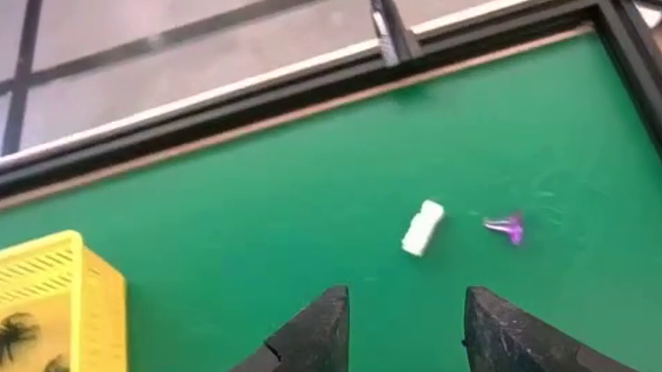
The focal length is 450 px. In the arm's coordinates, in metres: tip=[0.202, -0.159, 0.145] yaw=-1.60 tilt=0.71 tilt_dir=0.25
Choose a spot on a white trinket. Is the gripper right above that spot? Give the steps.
White trinket: at (422, 227)
Spot straight below the gripper: (459, 353)
Gap right in the picture ≈ -0.017 m
Gap up in the picture ≈ 0.073 m
Picture right, in the arm's axes = (cos(yaw), sin(yaw)) = (cos(-1.60), sin(-1.60)) = (-0.029, -1.000)
Picture up, in the arm's axes = (-sin(yaw), cos(yaw)) = (1.000, -0.029)
Move = gap right * picture right + gap up * picture up = -0.017 * (-0.029, -1.000) + 0.073 * (1.000, -0.029) = (0.073, 0.015) m
New position = tip + move = (0.202, -0.159) + (0.073, 0.015) = (0.275, -0.144) m
Length of the move = sqrt(0.073^2 + 0.015^2) = 0.075 m
Lined up (within 0.02 m)? 0.075 >= 0.02, so no
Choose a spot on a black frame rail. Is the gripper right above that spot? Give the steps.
Black frame rail: at (487, 46)
Spot straight below the gripper: (459, 353)
Gap right in the picture ≈ 0.030 m
Gap up in the picture ≈ 0.200 m
Picture right, in the arm's axes = (cos(yaw), sin(yaw)) = (cos(-1.60), sin(-1.60)) = (-0.029, -1.000)
Picture up, in the arm's axes = (-sin(yaw), cos(yaw)) = (1.000, -0.029)
Move = gap right * picture right + gap up * picture up = 0.030 * (-0.029, -1.000) + 0.200 * (1.000, -0.029) = (0.199, -0.036) m
New position = tip + move = (0.202, -0.159) + (0.199, -0.036) = (0.401, -0.195) m
Length of the move = sqrt(0.199^2 + (-0.036)^2) = 0.202 m
Lined up (within 0.02 m)? 0.202 >= 0.02, so no
